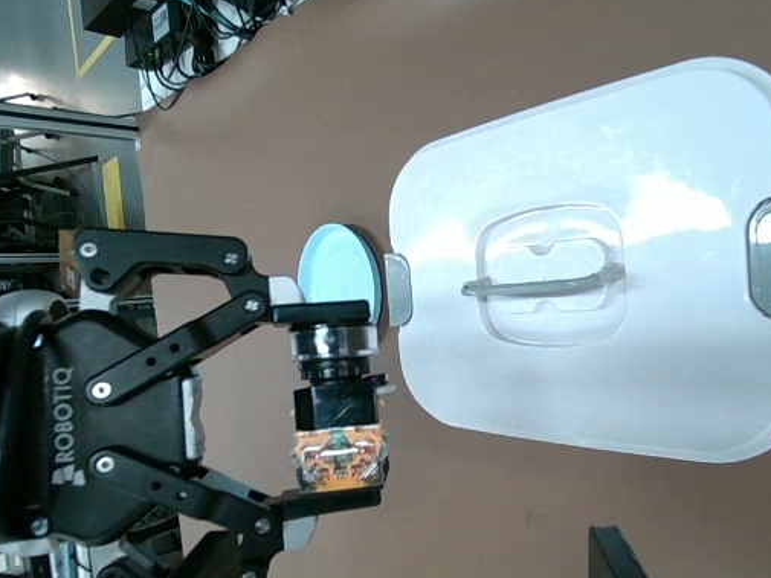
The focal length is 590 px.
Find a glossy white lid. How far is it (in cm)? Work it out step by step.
Position in the image: (635, 180)
Endpoints: (592, 91), (618, 450)
Size in pixels = √((618 − 592)² + (450 − 91)²) = 360 px
Actual size ≈ 23.5 cm
Distance = focal length × actual size / size in pixels = 590 × 23.5 / 360 = 38.5 cm
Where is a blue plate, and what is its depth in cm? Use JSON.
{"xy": [339, 267], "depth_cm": 81.7}
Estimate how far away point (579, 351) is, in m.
0.41
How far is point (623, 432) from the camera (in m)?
0.39
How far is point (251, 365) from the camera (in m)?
1.05
